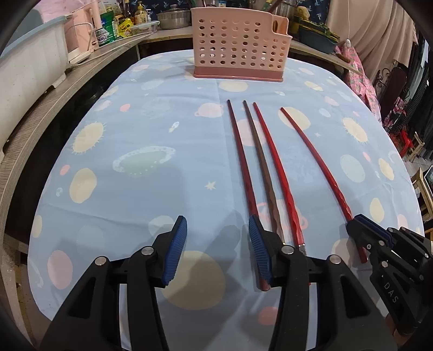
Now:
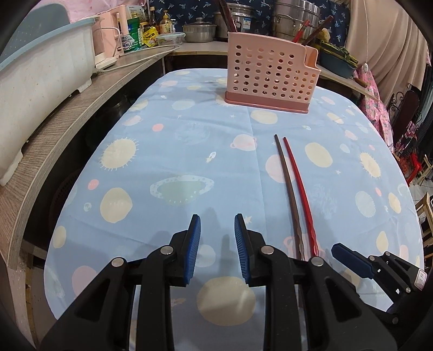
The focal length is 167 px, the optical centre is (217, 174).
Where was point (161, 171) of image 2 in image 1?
[124, 146]
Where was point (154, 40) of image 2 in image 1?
[129, 31]
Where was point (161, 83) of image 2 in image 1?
[133, 68]
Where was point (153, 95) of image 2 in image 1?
[124, 80]
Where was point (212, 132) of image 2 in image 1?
[177, 104]
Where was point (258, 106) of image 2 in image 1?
[227, 77]
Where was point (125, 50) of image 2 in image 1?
[100, 44]
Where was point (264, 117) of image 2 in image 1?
[233, 86]
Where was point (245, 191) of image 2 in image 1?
[209, 156]
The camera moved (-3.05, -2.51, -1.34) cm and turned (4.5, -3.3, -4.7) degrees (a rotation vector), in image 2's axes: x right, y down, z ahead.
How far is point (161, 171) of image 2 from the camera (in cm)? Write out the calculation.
Match in image 1: (124, 146)
Lens distortion: too large to triangulate
Depth by eye ~ 20.3 cm
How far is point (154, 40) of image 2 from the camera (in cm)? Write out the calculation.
Match in image 1: (129, 31)
Lens distortion: too large to triangulate
Depth by eye ~ 66.4 cm
